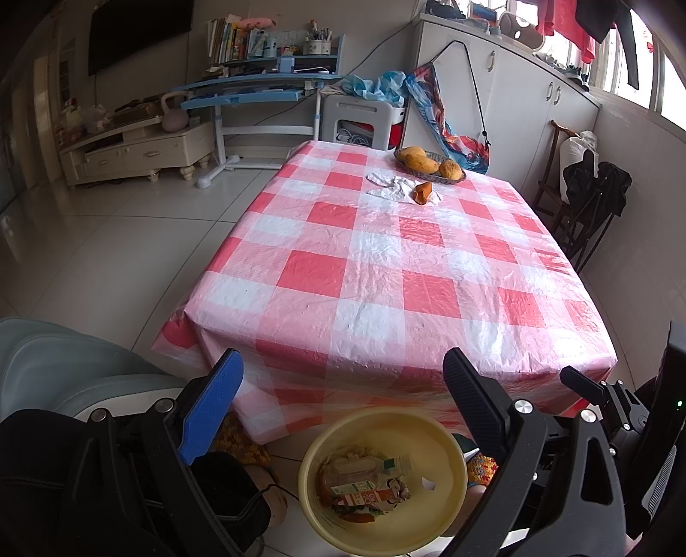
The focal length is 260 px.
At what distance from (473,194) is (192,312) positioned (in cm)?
47.7

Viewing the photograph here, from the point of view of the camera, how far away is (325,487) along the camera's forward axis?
38.1 centimetres

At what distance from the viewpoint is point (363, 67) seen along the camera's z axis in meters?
1.10

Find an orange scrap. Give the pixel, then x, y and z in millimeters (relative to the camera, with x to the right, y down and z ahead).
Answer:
[422,193], at (121, -127, 365)

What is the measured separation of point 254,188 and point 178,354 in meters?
1.20

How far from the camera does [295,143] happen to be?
4.663 feet

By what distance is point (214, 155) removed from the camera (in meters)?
1.36

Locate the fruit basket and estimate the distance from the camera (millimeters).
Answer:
[433,165], 436 millimeters

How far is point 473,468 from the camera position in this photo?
389 millimetres

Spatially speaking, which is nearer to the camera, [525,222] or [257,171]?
[525,222]

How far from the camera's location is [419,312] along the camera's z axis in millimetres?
220

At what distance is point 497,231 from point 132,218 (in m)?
1.47

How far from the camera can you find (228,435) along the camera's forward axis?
0.41 metres

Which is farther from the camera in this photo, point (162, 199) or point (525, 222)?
point (162, 199)

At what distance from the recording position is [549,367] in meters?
0.18

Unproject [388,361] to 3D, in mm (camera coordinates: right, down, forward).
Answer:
(34, 61, 185)

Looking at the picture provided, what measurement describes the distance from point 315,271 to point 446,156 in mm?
1235

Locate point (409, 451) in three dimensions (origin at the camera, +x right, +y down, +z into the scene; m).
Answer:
(0.117, 0.299, 0.373)

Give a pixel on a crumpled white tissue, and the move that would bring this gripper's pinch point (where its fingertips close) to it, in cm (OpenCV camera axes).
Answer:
(392, 188), offset (7.8, -17.0, 24.7)

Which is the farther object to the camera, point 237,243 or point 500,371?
point 237,243
